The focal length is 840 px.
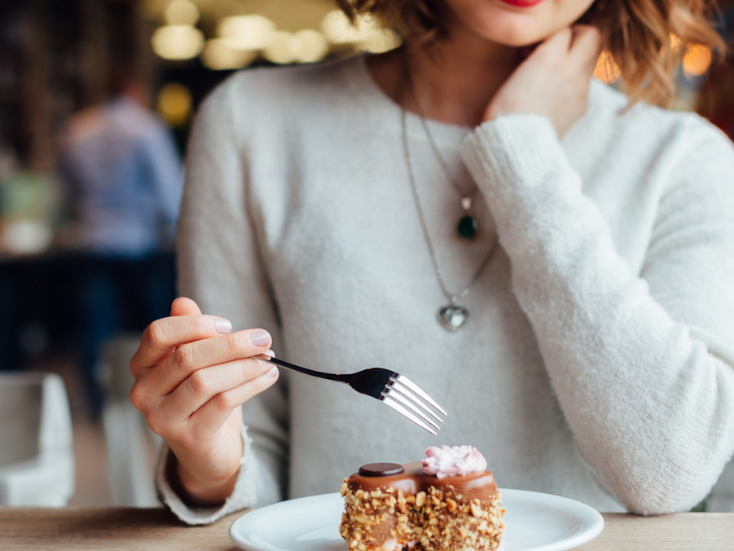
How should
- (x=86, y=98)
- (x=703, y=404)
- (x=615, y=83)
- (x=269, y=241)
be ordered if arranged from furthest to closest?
(x=86, y=98) → (x=615, y=83) → (x=269, y=241) → (x=703, y=404)

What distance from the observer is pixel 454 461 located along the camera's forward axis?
2.00ft

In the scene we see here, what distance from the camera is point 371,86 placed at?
1046mm

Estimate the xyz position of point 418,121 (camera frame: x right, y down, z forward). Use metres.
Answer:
(0.06, -0.19, 1.02)

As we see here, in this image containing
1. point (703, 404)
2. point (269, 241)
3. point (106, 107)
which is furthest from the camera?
point (106, 107)

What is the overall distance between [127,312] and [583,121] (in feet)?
11.9

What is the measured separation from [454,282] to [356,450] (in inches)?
8.6

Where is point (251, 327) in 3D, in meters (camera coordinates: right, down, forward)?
(-0.14, 0.06, 0.99)

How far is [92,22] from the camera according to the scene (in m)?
7.14

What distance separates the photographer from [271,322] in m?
1.01

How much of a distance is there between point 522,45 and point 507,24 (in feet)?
0.24

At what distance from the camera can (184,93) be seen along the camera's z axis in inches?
357

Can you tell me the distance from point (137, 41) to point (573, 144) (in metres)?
7.44

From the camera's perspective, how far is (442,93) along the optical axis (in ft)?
3.38

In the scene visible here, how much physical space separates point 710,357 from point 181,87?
29.2 ft

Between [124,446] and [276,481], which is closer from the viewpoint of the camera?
[276,481]

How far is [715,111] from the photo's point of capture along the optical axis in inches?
83.6

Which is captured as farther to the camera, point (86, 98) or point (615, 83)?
point (86, 98)

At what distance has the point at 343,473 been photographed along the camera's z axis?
94cm

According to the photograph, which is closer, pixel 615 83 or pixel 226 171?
pixel 226 171

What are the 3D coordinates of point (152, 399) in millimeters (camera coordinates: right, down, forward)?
(-165, 96, 651)

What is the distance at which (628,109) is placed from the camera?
1007 mm

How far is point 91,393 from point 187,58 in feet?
18.6
